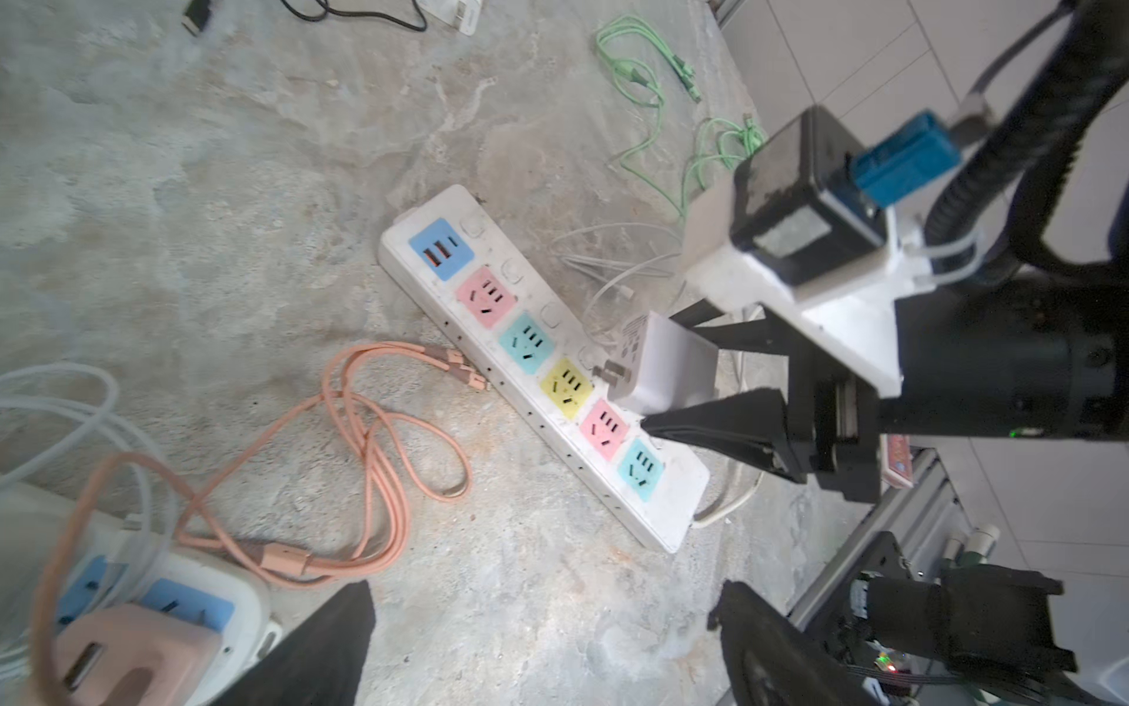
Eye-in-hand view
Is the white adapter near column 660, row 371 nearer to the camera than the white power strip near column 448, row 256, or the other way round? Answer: white adapter
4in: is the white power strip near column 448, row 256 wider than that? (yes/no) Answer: No.
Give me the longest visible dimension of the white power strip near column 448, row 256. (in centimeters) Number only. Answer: 30.4
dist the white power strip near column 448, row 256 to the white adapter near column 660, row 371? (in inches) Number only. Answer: 6.5
